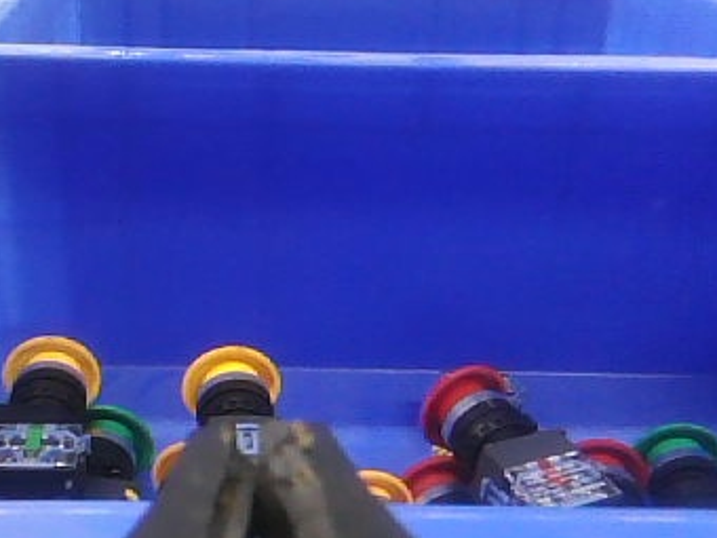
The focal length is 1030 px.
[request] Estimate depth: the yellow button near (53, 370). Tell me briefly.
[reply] Maybe 39.0 cm.
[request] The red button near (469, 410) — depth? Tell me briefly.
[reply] Roughly 43.0 cm from the viewpoint.
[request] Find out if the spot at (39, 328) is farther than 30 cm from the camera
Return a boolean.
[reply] True
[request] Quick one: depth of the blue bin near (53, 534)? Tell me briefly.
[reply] I'd estimate 17.2 cm.
